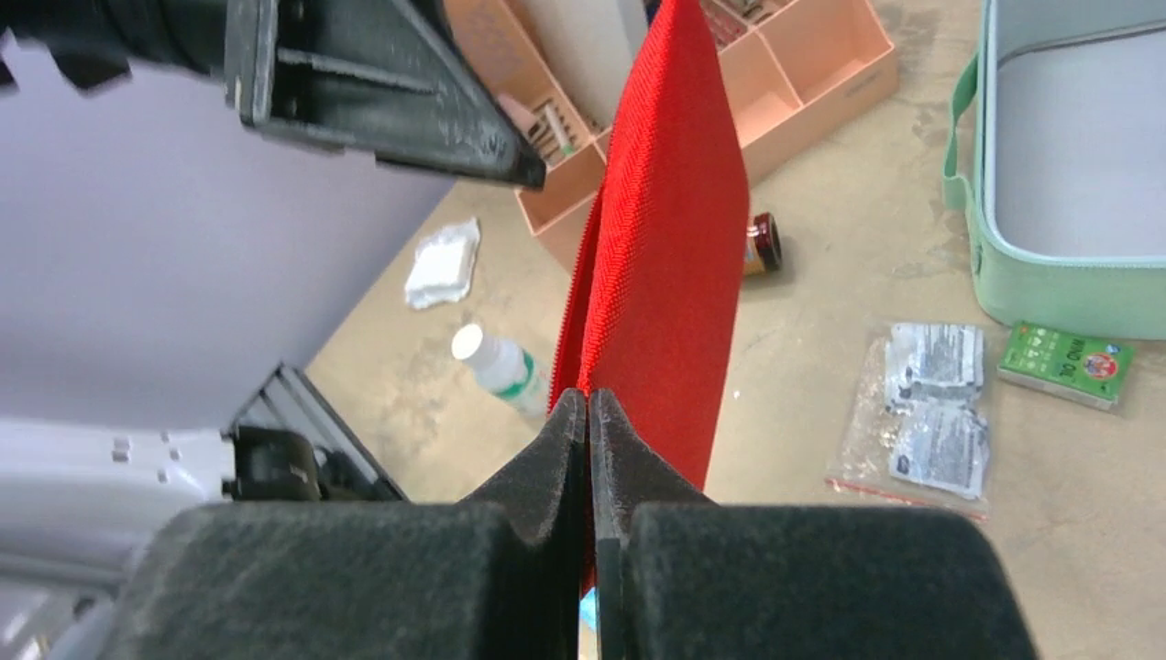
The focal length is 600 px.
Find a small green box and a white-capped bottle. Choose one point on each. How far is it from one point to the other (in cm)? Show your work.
Small green box: pixel (1070, 365), depth ≈ 33.2 cm
White-capped bottle: pixel (512, 377), depth ≈ 47.0 cm
Offset in the image plane ≈ 33.3 cm
Depth offset = 47.0 - 33.2 = 13.8 cm
Straight-line distance = √(offset in the image plane² + depth offset²) = √(33.3² + 13.8²) = 36.0 cm
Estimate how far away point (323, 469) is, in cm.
59.3
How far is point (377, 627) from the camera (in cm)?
3.1
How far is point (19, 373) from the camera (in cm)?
56.0
